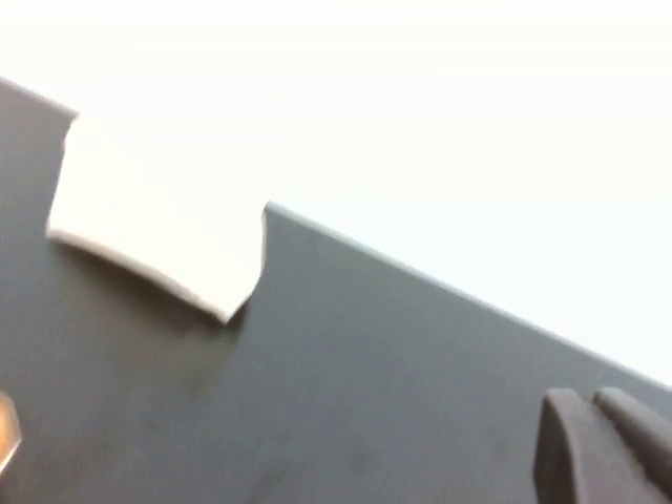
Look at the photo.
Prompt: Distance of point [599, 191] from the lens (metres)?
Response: 0.651

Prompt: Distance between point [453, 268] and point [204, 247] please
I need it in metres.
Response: 0.306

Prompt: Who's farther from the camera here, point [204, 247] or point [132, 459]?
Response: point [204, 247]

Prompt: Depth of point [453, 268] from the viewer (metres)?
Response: 0.745

